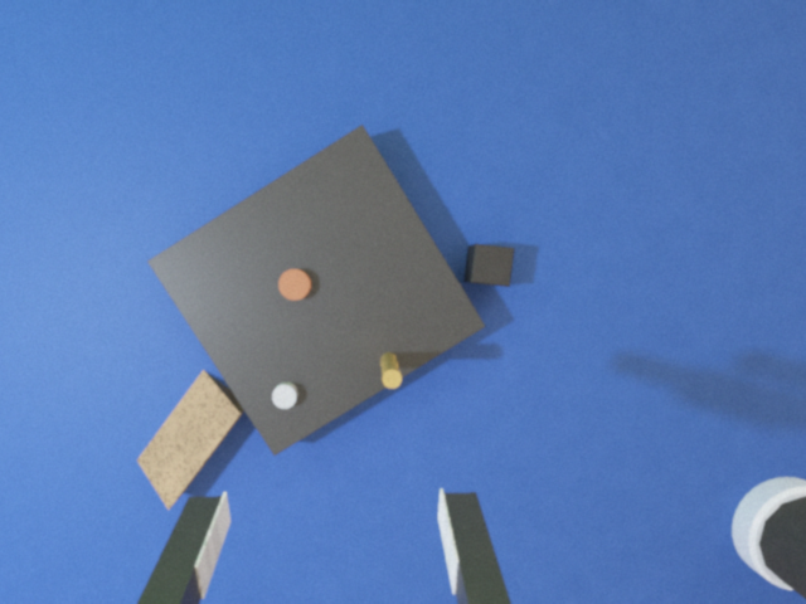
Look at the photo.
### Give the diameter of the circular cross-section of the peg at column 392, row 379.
around 1.2cm

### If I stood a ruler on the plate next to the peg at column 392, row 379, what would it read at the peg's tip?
around 6.1cm

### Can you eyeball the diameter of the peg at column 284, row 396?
around 1.8cm

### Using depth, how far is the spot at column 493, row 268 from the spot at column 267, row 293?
around 17.3cm

